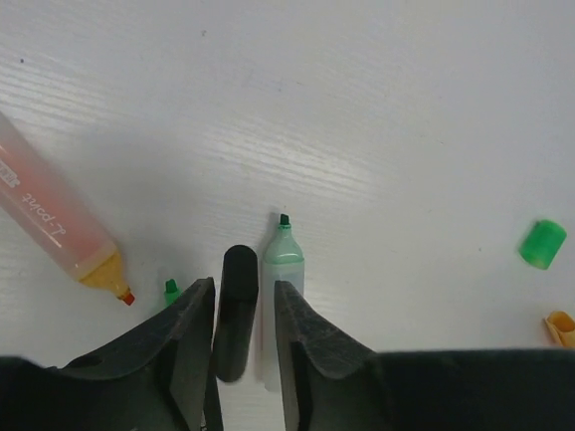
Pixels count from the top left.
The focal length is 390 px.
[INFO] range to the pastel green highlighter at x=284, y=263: 8.1 inches
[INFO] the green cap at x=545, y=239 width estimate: 0.9 inches
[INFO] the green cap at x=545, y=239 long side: 1.4 inches
